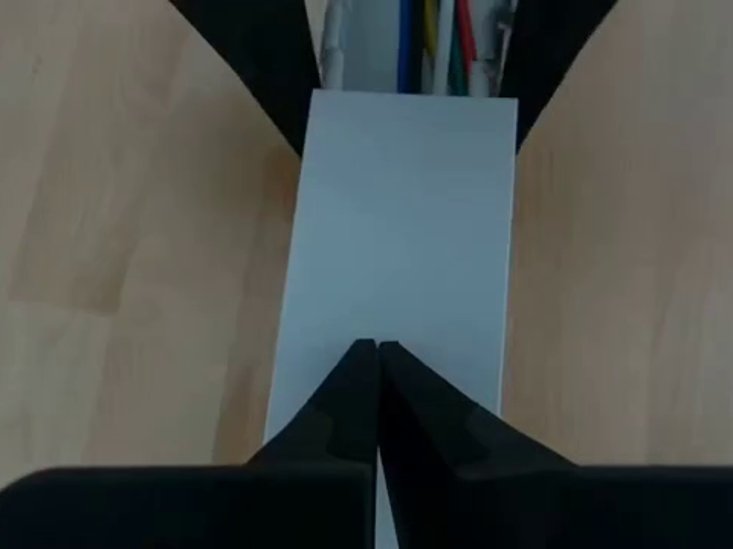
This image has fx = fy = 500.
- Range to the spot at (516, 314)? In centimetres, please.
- approx. 13.9 centimetres
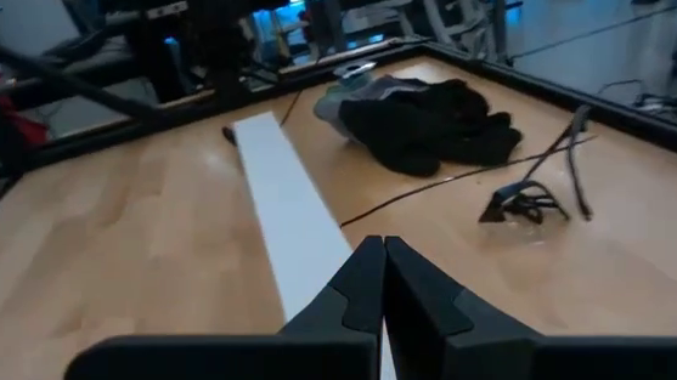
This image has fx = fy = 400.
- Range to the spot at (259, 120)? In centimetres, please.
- approx. 48.2 centimetres
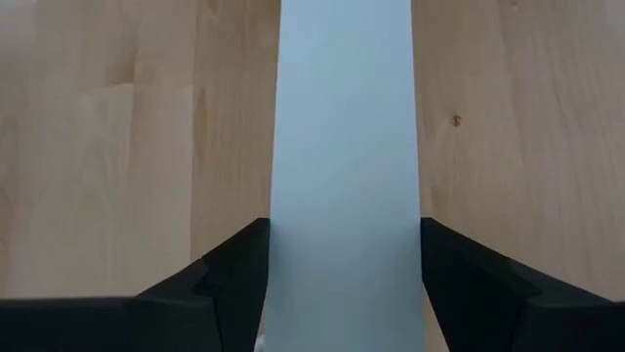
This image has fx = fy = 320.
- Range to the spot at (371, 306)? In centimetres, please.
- approx. 10.3 centimetres
